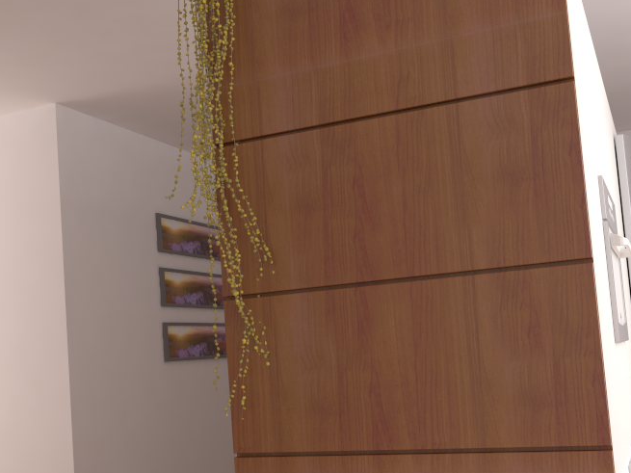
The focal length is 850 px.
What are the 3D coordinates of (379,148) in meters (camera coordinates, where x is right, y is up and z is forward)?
(0.15, 0.21, 2.07)

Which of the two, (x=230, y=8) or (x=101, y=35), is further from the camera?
(x=101, y=35)

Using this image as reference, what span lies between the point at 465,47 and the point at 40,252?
3.18m

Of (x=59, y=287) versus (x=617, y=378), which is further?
(x=59, y=287)

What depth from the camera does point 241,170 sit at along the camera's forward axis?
7.23ft

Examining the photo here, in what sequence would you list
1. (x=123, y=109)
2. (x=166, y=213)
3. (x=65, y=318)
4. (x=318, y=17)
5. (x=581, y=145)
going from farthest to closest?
1. (x=166, y=213)
2. (x=123, y=109)
3. (x=65, y=318)
4. (x=318, y=17)
5. (x=581, y=145)

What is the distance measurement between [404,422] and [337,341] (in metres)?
0.25

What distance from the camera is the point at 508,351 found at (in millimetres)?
1909

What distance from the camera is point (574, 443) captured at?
184 centimetres

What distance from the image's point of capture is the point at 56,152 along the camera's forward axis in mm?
4586

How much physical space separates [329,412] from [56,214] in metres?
2.93

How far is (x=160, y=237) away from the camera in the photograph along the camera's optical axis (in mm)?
5414

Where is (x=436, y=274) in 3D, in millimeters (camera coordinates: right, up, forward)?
(280, -88, 1988)

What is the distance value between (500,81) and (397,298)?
0.54 m

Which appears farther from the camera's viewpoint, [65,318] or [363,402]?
[65,318]

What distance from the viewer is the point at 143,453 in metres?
4.95

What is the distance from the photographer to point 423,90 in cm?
204

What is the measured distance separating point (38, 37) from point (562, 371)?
280 centimetres

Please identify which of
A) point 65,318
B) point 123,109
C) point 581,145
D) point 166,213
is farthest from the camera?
point 166,213

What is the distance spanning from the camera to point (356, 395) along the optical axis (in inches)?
79.9

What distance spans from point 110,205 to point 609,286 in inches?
131

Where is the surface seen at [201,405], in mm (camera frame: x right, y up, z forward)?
(-763, -1132, 5658)

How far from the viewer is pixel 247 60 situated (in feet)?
7.32
